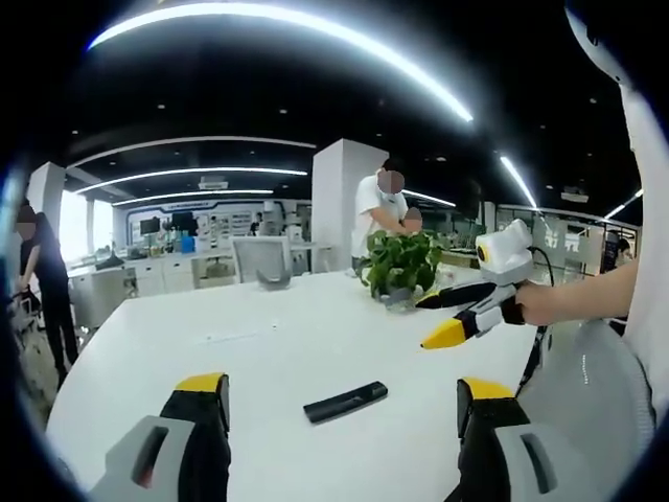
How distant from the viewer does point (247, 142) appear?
3.074 meters

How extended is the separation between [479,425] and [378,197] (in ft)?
5.515

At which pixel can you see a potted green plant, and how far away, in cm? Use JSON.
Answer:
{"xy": [399, 264], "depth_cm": 82.7}

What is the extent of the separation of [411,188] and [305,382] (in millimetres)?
4638

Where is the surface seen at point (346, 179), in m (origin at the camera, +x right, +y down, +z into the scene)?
(0.004, -1.362, 3.062)

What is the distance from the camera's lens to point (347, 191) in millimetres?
3103

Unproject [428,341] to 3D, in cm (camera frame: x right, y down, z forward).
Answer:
(8.7, 7.4, 21.5)

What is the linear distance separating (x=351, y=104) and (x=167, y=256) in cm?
303.6

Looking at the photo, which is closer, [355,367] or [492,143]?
[355,367]

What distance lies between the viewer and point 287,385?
368 mm

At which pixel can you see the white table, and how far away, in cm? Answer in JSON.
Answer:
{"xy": [261, 356], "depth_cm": 45.7}

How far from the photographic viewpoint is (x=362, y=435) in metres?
0.257

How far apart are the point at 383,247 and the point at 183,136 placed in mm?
3751

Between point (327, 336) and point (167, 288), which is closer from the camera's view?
point (327, 336)

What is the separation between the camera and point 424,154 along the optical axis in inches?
136.19

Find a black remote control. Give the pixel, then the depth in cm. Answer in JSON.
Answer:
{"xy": [346, 401], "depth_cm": 32.0}

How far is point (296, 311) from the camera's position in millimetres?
742

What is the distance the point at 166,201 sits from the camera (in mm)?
3968

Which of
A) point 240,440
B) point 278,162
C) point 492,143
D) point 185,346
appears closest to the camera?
point 240,440

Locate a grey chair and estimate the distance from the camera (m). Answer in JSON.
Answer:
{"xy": [258, 258], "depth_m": 1.386}

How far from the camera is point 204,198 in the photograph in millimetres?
4544
